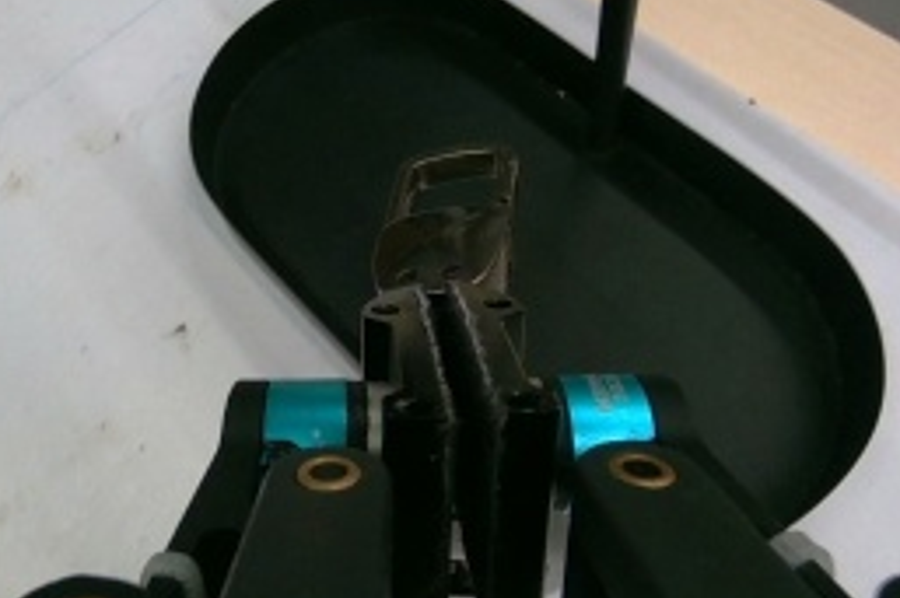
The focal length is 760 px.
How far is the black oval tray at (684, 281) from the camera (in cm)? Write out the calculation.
Actual size ≈ 29.7 cm
Edge pixels: (232, 40), (849, 465)
Size in pixels = √((849 − 232)² + (465 − 40)²) = 749 px
Depth = focal length × actual size ÷ size in pixels = 760 × 29.7 ÷ 749 = 30.1 cm
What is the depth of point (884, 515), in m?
0.249
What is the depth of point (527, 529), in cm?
8.1
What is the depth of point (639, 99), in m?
0.296
